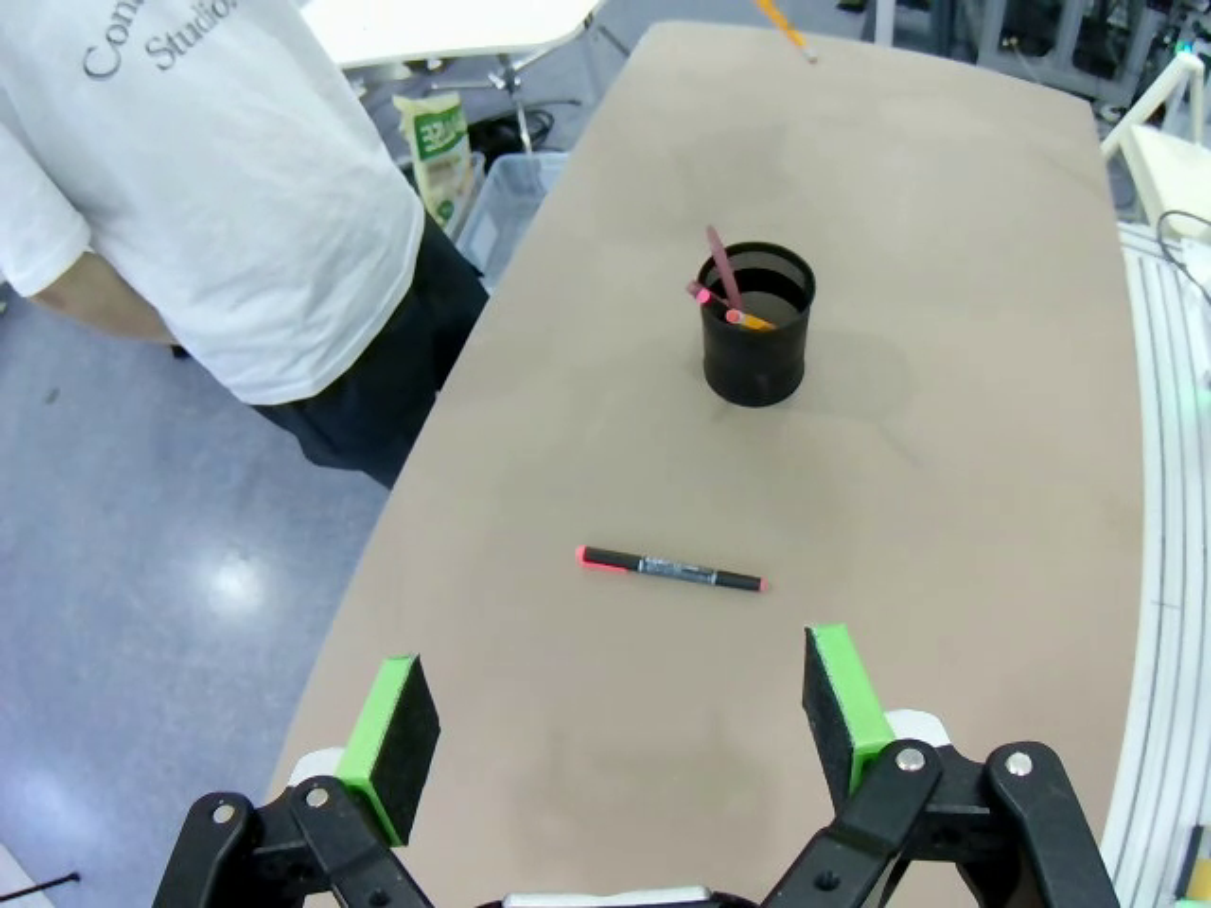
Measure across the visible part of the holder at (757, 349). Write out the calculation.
True size ≈ 12.6 cm
Edges: (744, 406), (765, 243)
Size in the image = √((765 − 744)² + (406 − 243)²) = 164 px
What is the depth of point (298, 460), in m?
1.781
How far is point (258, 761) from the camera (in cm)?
142.7
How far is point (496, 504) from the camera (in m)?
0.531
